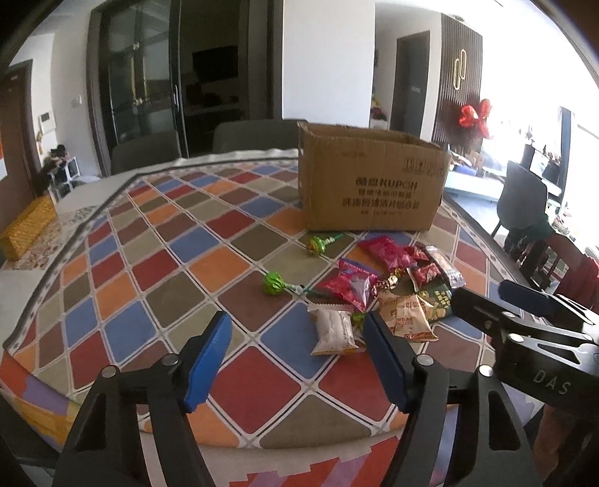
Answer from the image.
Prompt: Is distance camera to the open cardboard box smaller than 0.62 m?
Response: Yes

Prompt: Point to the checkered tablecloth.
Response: 157,261

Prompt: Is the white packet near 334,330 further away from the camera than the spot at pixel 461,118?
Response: No

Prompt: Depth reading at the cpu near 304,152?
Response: Not in view

